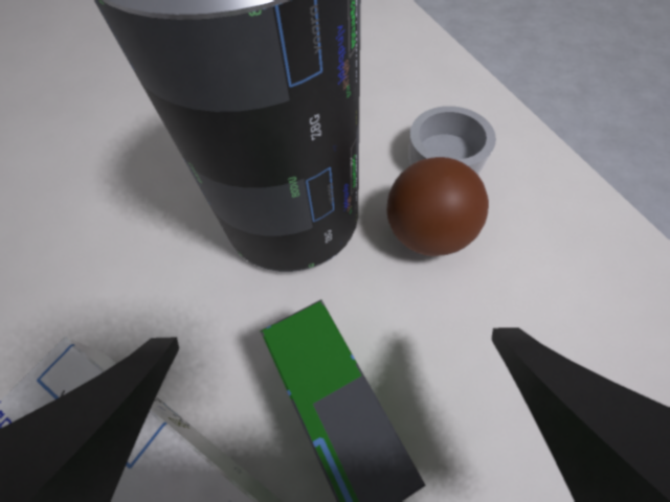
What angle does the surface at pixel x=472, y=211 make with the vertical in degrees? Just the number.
40
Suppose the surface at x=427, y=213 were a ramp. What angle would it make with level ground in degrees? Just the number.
48
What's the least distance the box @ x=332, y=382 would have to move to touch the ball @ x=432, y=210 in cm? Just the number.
5
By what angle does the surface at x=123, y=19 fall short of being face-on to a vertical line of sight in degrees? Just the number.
90
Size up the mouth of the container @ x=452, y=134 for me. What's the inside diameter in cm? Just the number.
3
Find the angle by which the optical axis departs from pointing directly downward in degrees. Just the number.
30
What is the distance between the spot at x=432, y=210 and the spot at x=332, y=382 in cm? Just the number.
7
